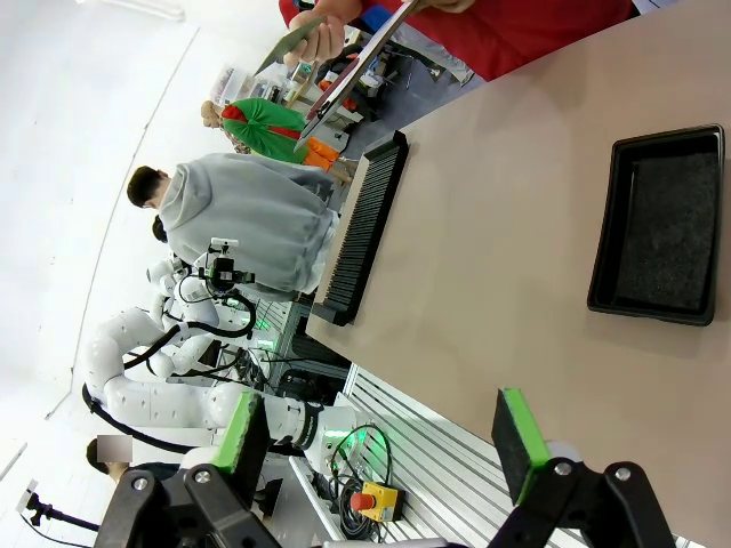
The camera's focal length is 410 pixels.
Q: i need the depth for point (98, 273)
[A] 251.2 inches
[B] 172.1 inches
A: B
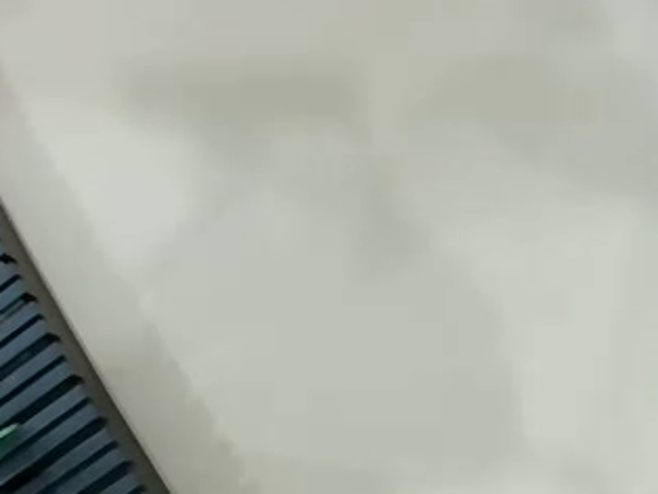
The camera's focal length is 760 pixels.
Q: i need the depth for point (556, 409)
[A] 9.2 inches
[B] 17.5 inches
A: A
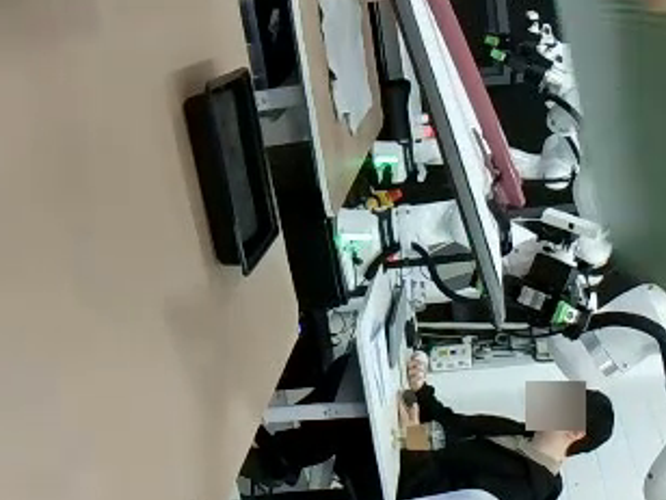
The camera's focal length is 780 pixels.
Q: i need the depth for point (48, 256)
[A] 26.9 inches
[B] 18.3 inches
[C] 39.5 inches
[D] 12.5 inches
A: B
